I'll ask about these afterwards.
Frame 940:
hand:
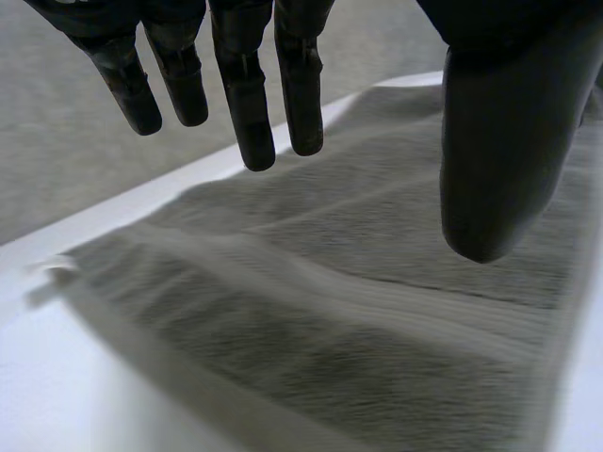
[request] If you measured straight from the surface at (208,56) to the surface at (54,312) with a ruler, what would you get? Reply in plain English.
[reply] 21.0 inches
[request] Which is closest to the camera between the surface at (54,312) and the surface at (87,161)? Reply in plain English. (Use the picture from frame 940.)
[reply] That would be the surface at (54,312).
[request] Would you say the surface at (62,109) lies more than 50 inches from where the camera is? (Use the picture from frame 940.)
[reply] no
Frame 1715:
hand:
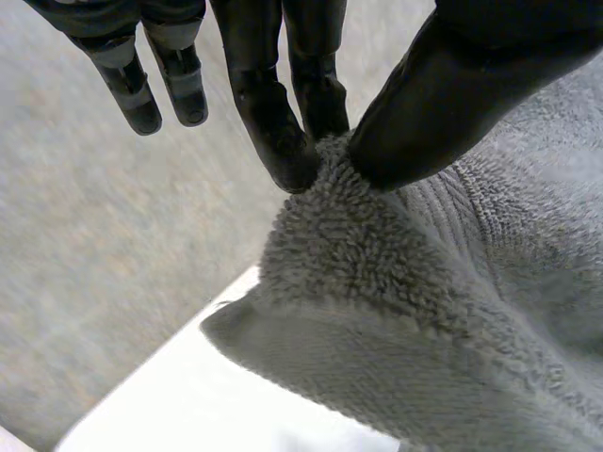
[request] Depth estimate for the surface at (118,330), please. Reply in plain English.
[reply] About 23.3 inches from the camera.
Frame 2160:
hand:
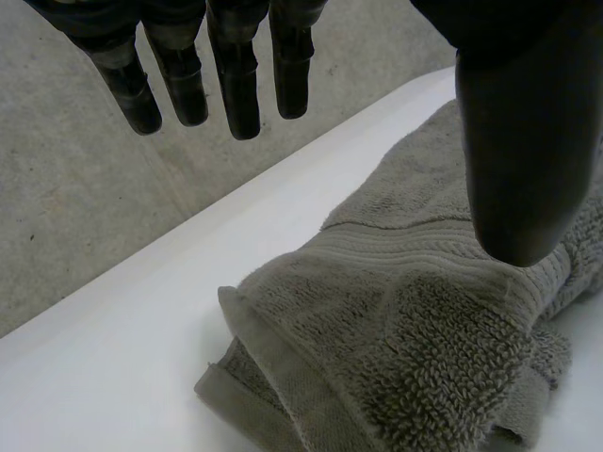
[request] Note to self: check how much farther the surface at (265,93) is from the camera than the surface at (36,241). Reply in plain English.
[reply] 6.8 inches, approximately.
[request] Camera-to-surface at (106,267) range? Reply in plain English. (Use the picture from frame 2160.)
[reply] Maybe 23.1 inches.
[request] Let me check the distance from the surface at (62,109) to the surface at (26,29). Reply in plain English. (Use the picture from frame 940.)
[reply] I get 4.1 inches.
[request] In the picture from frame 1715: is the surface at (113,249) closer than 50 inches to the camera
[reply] yes
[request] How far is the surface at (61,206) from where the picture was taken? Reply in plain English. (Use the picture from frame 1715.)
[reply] 21.3 inches.
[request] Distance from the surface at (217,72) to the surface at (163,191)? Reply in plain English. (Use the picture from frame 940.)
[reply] About 10.3 inches, straight-line.
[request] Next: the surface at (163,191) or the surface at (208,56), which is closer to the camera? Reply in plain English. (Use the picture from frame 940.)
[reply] the surface at (163,191)
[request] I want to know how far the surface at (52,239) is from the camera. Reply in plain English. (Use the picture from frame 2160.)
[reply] Its depth is about 21.4 inches.
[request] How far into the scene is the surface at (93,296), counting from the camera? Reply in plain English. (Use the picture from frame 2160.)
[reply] About 19.6 inches.
